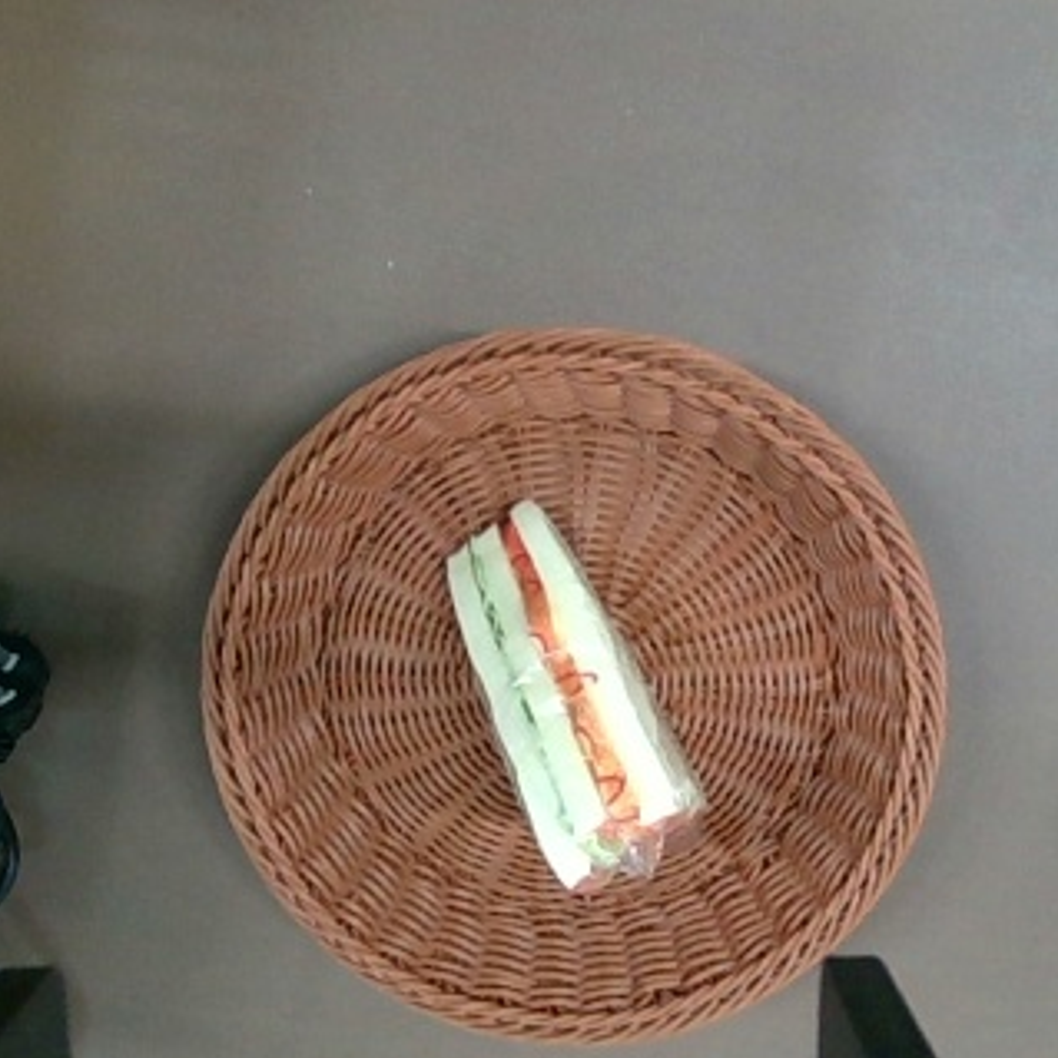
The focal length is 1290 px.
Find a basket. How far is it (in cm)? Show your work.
Location: (346, 860)
Edge pixels: (200, 688), (946, 688)
Size in pixels = 946 - 200 = 746 px
Actual size: about 29.4 cm
Depth = focal length * actual size / size in pixels = 1290 * 29.4 / 746 = 50.8 cm
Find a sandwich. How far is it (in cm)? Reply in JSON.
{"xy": [565, 701], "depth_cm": 46.0}
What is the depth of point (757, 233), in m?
0.52
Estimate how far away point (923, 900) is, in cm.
57.2
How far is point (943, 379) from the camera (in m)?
0.53
